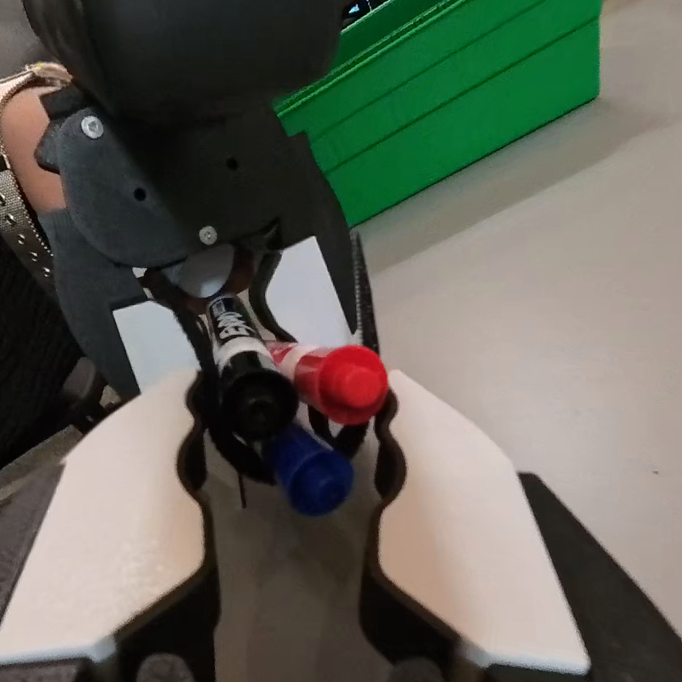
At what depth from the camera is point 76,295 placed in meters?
0.150

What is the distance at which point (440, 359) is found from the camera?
0.253 metres

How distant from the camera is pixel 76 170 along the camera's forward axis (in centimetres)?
14.4

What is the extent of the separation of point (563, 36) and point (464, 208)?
123 millimetres

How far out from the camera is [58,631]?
57mm

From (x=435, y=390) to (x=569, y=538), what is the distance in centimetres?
15.8

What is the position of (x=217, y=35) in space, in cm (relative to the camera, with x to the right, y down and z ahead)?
(-1.9, -4.5, 8.0)

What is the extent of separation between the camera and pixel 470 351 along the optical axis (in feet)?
0.813

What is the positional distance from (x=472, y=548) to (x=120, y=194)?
136 mm

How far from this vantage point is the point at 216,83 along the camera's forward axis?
84mm

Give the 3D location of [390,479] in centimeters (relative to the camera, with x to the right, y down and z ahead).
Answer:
(1.0, 3.0, 10.2)

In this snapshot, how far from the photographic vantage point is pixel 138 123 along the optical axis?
0.149 meters

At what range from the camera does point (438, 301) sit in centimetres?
29.2

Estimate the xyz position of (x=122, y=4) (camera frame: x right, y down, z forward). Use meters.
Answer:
(-0.031, -0.046, 0.073)

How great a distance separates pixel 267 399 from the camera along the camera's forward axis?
0.400 ft
